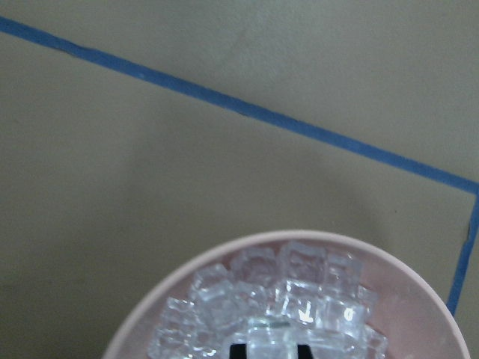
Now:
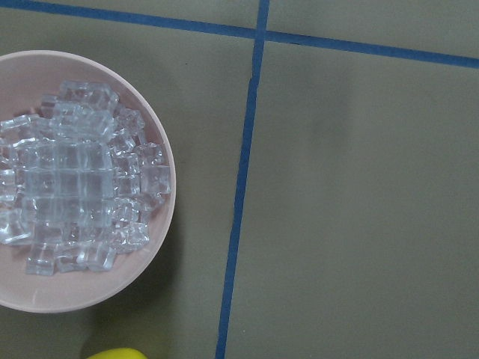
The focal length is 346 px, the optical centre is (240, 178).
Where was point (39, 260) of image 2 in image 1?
out of view
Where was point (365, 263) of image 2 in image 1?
out of view
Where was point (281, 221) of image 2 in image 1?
out of view
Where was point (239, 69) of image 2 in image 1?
[453, 228]
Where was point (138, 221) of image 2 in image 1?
out of view
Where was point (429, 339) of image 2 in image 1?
out of view
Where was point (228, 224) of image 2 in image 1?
out of view
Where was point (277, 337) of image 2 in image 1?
out of view
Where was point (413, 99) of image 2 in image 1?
out of view
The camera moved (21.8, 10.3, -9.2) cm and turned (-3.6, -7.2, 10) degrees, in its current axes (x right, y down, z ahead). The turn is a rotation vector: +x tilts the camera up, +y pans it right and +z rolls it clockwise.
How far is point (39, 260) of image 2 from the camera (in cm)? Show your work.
In image 1: out of view, so can't triangulate
Depth by eye ≈ 30.7 cm
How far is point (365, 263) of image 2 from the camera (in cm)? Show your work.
In image 1: out of view, so can't triangulate
Depth by eye ≈ 37.1 cm
